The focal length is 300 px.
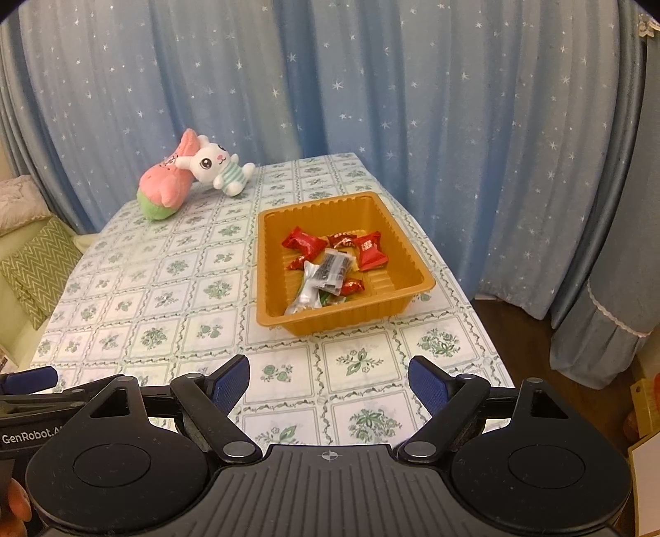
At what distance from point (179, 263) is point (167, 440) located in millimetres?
571

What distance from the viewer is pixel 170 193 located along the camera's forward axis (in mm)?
642

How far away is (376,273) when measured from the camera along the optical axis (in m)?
0.474

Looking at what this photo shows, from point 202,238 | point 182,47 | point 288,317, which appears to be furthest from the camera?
point 182,47

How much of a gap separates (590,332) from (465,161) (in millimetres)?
798

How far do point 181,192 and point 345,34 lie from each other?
0.630 metres

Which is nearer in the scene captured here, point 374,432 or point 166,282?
point 374,432

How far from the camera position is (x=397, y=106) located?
867mm

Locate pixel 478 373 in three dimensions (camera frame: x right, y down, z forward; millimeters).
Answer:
(175, 121, 321)

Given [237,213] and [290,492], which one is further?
[237,213]

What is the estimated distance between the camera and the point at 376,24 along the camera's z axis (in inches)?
27.41

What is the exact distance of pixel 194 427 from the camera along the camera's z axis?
0.213 ft

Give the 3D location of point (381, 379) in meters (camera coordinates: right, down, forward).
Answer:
(0.058, 0.126, 0.335)

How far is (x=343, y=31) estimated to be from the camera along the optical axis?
0.695 meters

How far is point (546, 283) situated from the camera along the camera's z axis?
110.9 centimetres

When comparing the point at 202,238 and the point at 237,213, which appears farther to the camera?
the point at 237,213

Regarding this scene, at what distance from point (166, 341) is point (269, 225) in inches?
10.31

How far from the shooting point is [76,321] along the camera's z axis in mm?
458

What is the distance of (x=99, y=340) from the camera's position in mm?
419

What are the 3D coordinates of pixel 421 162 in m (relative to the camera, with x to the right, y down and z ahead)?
(0.301, -0.350, 0.950)

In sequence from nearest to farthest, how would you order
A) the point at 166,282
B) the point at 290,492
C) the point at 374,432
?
the point at 290,492
the point at 374,432
the point at 166,282

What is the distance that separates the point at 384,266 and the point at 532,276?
105.2 cm

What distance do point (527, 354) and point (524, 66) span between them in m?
1.138
